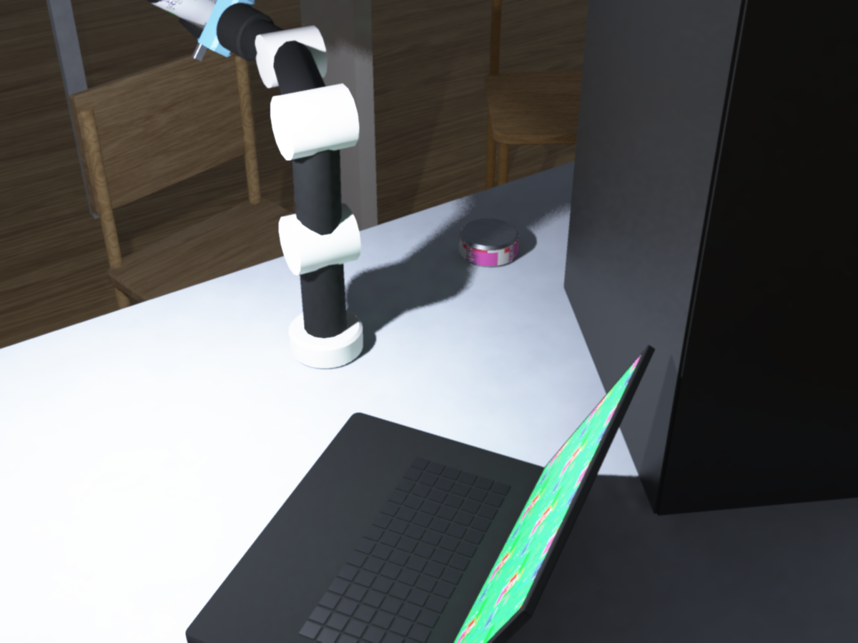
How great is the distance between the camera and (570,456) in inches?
41.94

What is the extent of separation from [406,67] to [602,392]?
3.25m

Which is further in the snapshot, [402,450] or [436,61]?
[436,61]

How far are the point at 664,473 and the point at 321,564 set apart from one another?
36.0 centimetres

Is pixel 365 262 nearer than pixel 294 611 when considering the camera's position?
No

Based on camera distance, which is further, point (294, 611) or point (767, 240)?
point (294, 611)

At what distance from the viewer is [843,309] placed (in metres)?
1.03

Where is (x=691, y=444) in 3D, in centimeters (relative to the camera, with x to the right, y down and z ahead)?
(26.4, 12.4, 110.6)

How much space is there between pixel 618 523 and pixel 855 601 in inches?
9.41

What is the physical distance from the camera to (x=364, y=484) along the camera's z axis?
118.1 cm

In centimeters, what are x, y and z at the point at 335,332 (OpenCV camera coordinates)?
(-11.5, 1.4, 135.6)

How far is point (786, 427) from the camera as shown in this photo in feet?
3.63

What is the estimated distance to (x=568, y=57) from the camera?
4455 mm

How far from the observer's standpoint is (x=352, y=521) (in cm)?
113.8

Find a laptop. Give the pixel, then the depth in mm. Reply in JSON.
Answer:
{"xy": [412, 538], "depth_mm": 1118}

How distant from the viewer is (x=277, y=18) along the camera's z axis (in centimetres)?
480.2

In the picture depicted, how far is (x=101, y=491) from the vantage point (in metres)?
1.19

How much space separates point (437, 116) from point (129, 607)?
313.1cm
